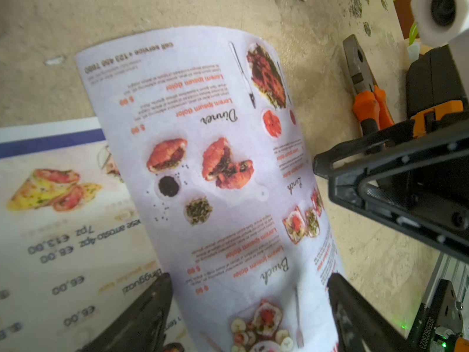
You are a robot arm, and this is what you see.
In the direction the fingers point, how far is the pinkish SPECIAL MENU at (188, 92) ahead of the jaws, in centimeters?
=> 4.5 centimeters or so.
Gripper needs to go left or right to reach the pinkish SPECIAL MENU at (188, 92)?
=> Left, judging by the image.
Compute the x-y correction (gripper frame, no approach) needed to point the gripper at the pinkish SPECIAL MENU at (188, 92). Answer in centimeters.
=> Shift 3.3 centimeters to the left and 7.7 centimeters up.
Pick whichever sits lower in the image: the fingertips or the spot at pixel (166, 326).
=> The spot at pixel (166, 326) is lower in the image.
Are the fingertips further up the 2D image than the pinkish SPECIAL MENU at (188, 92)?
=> No.
